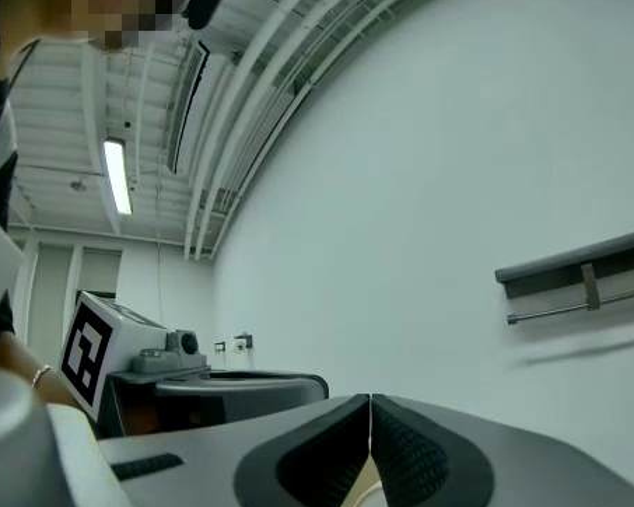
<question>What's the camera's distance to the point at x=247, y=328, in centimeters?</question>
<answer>Roughly 161.8 cm.</answer>
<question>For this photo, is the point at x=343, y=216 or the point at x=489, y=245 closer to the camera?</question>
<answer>The point at x=489, y=245.</answer>
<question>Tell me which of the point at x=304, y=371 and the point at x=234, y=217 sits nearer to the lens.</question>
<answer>The point at x=304, y=371.</answer>
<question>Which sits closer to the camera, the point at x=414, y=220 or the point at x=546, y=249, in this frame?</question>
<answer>The point at x=546, y=249.</answer>
